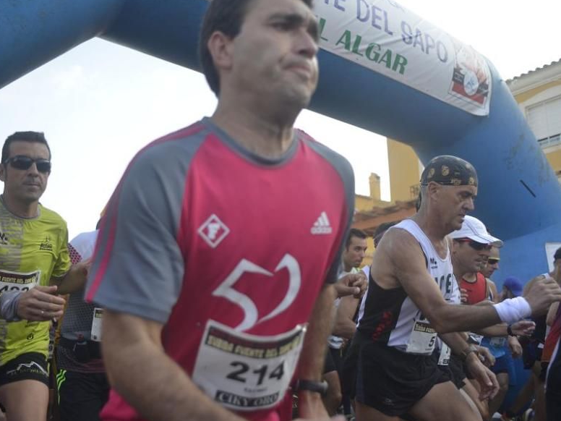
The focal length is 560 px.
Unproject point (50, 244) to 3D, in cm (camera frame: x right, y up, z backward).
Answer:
(-145, -21, -350)

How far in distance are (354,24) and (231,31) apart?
5.21 m

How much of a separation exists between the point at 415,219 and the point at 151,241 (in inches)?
108

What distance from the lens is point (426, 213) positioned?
359 centimetres

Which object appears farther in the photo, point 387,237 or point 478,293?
point 478,293

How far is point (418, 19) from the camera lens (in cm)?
726

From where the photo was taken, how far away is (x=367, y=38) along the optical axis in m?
6.52

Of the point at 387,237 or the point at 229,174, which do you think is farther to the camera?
the point at 387,237

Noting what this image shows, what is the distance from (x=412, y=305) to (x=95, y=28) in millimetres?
3792

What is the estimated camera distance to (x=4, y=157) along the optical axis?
3.51 meters

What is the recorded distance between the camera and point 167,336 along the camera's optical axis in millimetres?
1313

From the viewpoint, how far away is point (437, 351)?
12.0ft

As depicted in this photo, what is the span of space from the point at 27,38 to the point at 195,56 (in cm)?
184

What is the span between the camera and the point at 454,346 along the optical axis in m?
3.60

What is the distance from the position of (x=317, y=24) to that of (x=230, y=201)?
2.12 feet

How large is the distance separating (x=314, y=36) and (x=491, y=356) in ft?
9.73

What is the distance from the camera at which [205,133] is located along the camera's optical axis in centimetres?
141

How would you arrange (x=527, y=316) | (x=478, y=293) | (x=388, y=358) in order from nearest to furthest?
1. (x=527, y=316)
2. (x=388, y=358)
3. (x=478, y=293)

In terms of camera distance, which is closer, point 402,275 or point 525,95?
point 402,275

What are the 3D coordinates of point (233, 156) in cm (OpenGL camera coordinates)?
(-11, 13, -137)

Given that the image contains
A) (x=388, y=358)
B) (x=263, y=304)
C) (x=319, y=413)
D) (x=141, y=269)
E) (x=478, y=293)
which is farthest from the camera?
(x=478, y=293)

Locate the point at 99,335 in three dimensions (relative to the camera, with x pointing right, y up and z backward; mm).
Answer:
(-1191, -820, -3666)

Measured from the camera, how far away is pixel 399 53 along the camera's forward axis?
6.88m
